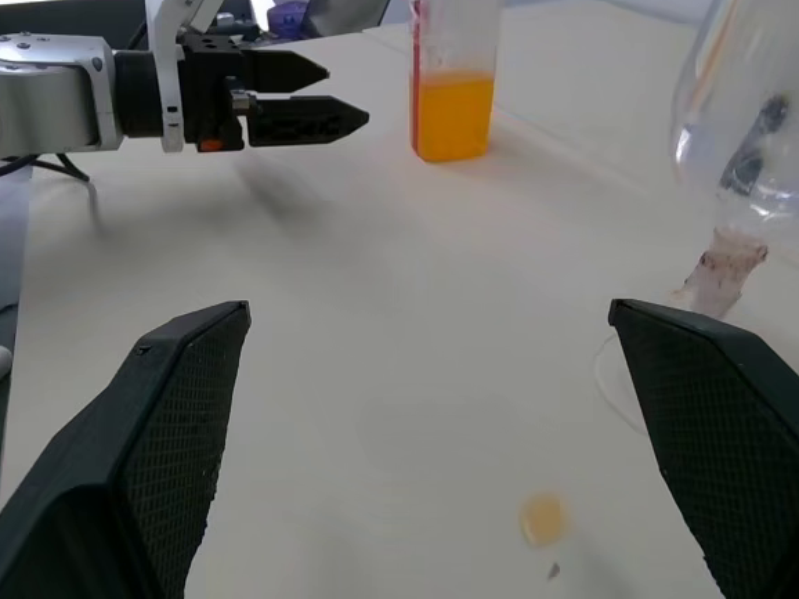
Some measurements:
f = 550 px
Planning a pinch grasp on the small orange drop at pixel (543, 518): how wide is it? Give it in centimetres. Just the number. 1.6
